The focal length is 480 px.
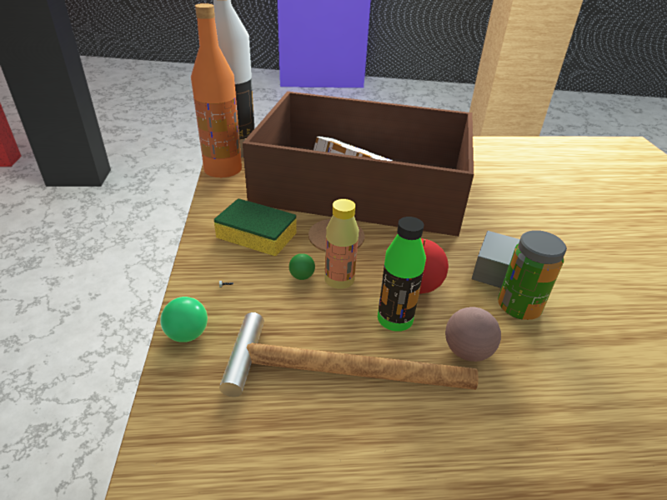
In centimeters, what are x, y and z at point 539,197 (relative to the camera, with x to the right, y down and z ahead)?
(40.2, -10.3, 93.6)

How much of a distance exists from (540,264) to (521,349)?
0.114 meters

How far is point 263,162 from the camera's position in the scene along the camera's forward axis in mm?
816

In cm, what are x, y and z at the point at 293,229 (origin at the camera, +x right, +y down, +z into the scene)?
(-6.5, -3.4, 79.2)

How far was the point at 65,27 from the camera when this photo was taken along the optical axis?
206.4 cm

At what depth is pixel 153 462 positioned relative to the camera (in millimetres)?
487

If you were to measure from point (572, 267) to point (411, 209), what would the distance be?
0.271 meters

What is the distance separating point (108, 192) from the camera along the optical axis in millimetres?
2386

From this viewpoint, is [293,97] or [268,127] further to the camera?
[293,97]

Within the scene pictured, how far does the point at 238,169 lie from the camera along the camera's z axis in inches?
37.89

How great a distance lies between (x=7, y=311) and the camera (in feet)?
5.677

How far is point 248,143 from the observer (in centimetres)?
80.1

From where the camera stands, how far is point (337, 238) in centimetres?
65.0

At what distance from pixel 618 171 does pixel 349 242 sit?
72.2 centimetres

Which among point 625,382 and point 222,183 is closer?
point 625,382

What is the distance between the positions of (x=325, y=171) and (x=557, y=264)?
384 mm

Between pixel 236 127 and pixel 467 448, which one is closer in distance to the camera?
pixel 467 448
